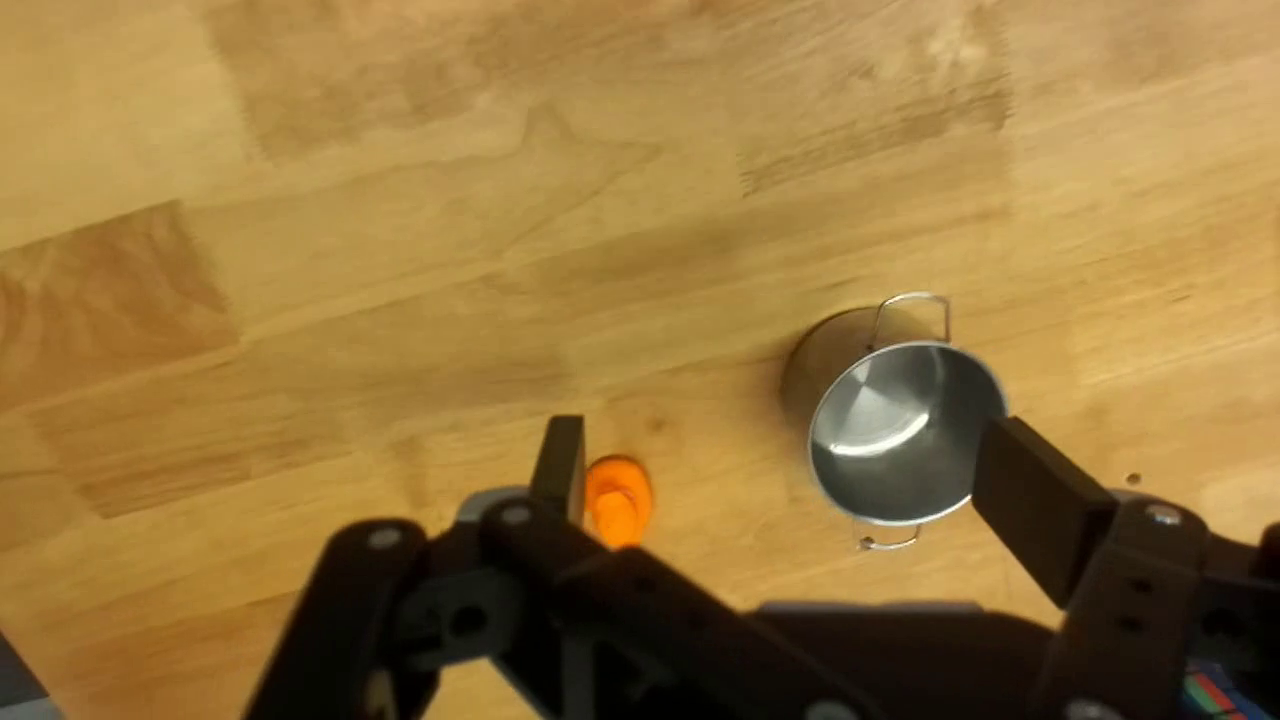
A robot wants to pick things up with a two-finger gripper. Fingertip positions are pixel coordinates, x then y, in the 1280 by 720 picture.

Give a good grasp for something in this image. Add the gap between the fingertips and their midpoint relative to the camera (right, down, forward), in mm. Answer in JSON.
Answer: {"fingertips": [[771, 483], [845, 428]], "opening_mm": 47, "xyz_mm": [83, 47, 371]}

